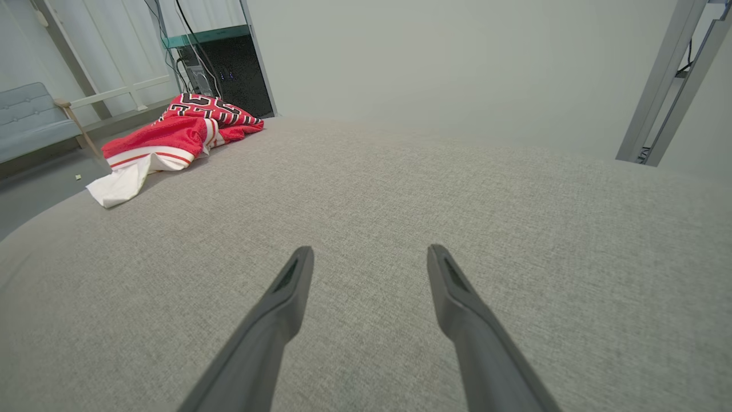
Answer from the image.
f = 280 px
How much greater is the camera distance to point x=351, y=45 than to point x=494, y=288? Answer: 20.6 inches
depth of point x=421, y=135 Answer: 14.7 inches
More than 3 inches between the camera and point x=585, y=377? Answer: yes
